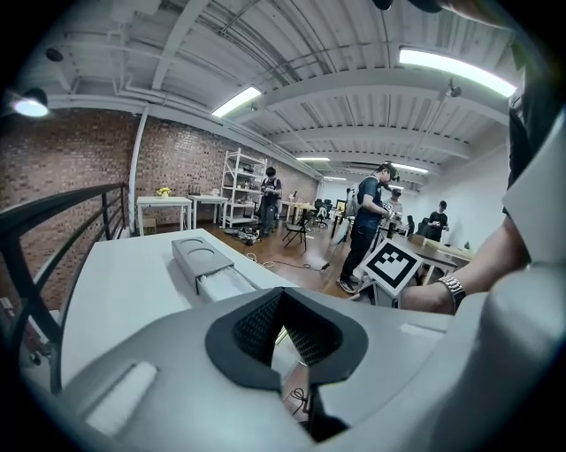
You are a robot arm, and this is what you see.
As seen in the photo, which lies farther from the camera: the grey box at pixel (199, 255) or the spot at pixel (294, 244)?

The spot at pixel (294, 244)

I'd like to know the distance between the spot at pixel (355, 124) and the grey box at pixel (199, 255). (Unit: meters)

3.51 metres

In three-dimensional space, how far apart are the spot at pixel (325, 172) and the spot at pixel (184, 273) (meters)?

5.90 metres

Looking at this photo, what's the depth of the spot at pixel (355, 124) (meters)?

2.30 metres

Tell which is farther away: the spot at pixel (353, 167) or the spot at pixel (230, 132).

The spot at pixel (353, 167)

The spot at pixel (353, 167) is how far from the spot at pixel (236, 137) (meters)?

4.22 metres

